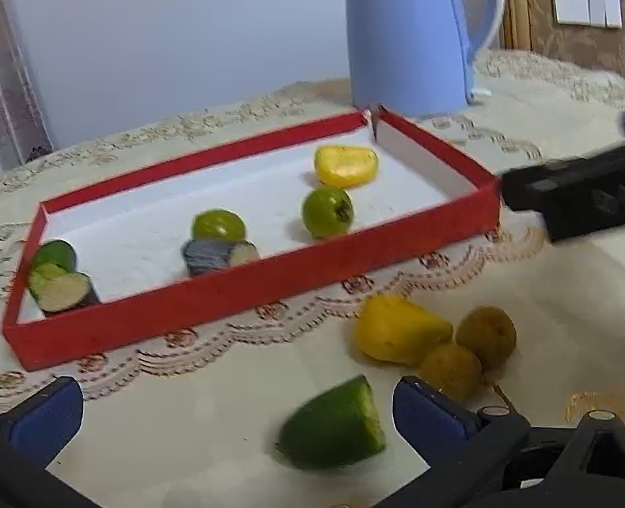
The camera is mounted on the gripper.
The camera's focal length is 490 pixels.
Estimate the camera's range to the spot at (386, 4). About 48.7 centimeters.
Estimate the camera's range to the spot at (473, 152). About 43.0 centimeters.
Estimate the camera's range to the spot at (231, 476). About 17.9 centimeters.
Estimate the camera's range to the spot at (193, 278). About 24.6 centimeters.
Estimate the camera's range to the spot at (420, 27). About 49.3 centimeters.
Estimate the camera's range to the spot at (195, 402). About 21.7 centimeters.
